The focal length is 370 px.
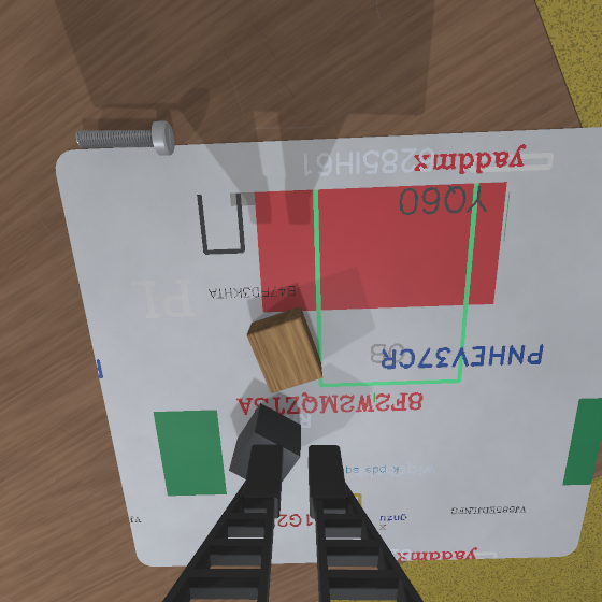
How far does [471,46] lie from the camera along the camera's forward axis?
17.5 centimetres

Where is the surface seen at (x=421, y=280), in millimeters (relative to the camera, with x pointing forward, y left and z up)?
(207, -67, 12)

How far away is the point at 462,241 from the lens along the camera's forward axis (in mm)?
200

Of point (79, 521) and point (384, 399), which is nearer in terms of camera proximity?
point (384, 399)

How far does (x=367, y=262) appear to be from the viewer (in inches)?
8.03

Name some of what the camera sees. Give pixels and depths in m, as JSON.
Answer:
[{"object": "block", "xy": [285, 349], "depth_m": 0.196}, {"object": "bolt", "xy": [130, 139], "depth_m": 0.177}]

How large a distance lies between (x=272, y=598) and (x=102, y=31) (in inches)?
14.55

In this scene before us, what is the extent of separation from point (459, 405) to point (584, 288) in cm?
9.6

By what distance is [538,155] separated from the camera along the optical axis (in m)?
0.188

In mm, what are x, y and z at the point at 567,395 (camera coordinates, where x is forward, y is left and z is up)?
(226, -162, -57)

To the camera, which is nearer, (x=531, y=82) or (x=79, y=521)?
(x=531, y=82)

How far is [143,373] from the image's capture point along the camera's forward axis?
0.224 meters

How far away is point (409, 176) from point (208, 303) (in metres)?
0.129

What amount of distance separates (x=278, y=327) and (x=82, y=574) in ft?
0.820

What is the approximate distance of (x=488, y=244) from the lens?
0.659 ft

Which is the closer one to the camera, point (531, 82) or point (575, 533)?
point (531, 82)

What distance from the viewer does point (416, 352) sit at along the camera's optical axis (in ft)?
0.718

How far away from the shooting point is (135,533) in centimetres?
25.8
